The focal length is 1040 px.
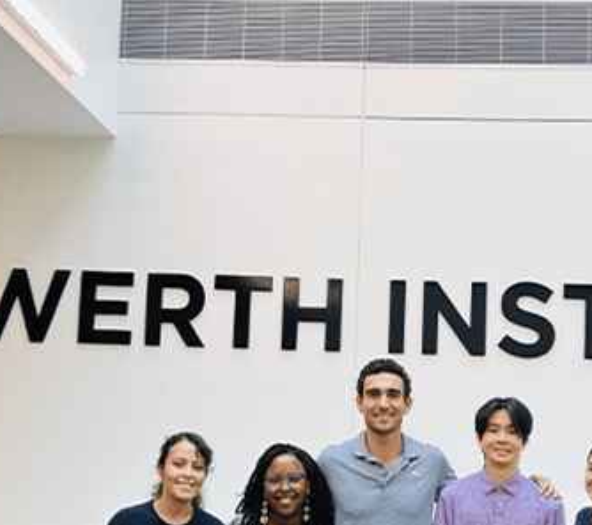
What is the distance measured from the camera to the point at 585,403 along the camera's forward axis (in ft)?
15.5

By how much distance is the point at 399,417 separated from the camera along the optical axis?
347 centimetres

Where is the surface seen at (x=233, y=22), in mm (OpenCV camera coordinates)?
(-307, -1167, 5149)

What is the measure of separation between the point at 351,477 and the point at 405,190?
6.00 ft

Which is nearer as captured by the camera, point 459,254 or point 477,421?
point 477,421

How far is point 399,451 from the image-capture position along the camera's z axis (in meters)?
3.50

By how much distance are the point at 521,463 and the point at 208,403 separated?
4.82 feet

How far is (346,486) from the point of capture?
3.46 m

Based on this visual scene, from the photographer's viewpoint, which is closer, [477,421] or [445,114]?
[477,421]

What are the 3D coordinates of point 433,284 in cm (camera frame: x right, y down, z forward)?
(64, 10, 483)

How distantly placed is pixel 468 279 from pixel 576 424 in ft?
2.69

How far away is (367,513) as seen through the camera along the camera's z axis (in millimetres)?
3410

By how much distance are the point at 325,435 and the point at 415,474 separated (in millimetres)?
1332

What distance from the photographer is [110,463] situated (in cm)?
486

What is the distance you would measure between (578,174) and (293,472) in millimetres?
2267

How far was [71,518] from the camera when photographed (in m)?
4.82

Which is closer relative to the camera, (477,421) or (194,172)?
(477,421)

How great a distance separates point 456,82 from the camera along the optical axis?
5.00m

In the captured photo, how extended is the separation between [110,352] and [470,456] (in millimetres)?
1749

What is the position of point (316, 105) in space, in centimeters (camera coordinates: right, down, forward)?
(10, -75, 504)

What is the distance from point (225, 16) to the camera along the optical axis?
515 centimetres
